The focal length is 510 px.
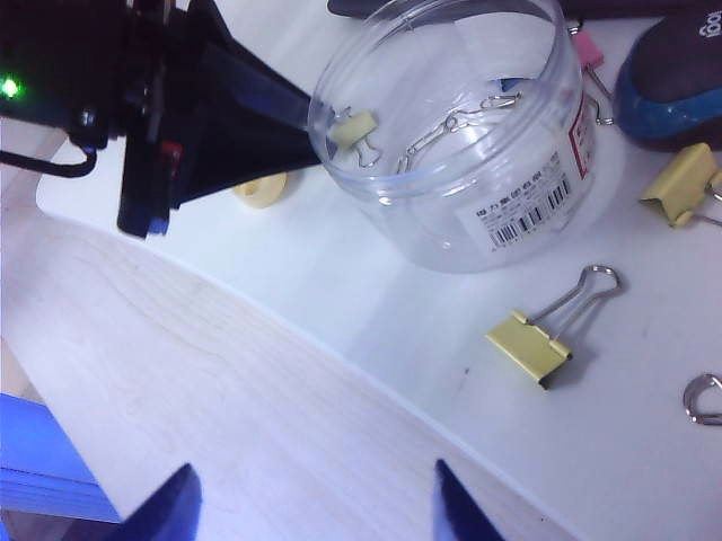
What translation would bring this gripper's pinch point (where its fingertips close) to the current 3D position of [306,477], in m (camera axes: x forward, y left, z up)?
(0.179, 0.024, -0.074)

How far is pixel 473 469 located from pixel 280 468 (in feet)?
0.461

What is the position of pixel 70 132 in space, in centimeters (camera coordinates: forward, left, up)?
(19.5, 11.2, 5.2)

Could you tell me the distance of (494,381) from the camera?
0.189 m

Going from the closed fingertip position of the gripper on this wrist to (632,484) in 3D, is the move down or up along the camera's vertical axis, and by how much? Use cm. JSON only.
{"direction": "down", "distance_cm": 2.7}

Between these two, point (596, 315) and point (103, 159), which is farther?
point (103, 159)

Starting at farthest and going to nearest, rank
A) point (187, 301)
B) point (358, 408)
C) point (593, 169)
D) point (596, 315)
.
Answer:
1. point (187, 301)
2. point (358, 408)
3. point (593, 169)
4. point (596, 315)

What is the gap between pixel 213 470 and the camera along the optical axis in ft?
1.003

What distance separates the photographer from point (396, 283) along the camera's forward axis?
23.1 cm

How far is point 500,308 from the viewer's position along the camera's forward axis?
20.1cm

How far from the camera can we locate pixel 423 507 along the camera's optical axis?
23.8 cm

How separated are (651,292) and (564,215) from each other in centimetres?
3.9

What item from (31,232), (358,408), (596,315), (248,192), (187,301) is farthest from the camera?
(31,232)

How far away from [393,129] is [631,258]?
12.2 cm

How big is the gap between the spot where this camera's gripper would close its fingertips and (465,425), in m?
0.103

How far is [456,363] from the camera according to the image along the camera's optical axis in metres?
0.199

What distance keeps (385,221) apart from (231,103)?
85 mm

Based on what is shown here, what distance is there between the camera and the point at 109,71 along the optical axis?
19.1 centimetres

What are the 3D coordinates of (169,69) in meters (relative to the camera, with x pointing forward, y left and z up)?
(0.198, 0.076, 0.077)

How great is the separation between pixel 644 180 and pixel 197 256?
0.788 ft

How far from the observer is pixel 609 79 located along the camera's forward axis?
0.223 m

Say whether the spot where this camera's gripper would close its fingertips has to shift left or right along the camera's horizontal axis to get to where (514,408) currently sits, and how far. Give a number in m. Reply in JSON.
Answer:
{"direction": "right", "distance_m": 0.061}

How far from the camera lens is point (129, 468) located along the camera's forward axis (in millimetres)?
340

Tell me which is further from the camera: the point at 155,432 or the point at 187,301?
the point at 187,301

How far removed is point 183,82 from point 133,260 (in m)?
0.293

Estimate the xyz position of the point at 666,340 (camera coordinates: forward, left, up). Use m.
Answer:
(0.167, -0.097, -0.023)

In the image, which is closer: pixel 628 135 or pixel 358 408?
pixel 628 135
